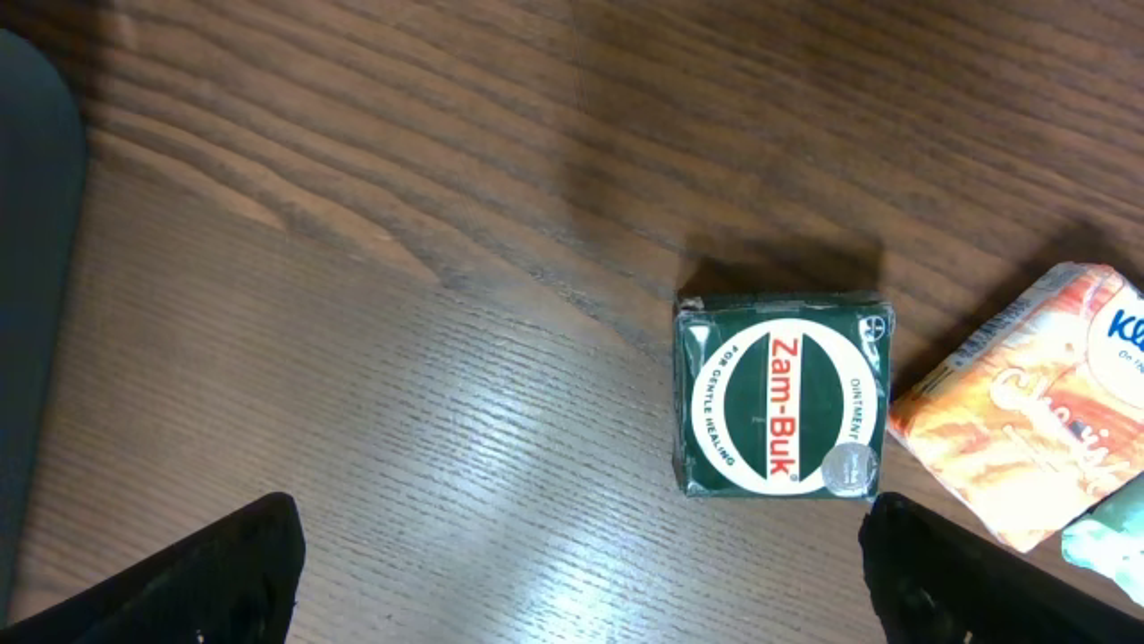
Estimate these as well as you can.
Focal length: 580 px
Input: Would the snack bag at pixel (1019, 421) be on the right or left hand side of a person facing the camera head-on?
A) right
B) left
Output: B)
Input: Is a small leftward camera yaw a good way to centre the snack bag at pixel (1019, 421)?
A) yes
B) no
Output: B)
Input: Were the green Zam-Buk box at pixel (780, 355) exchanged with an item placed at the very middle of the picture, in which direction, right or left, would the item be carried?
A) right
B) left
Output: A)
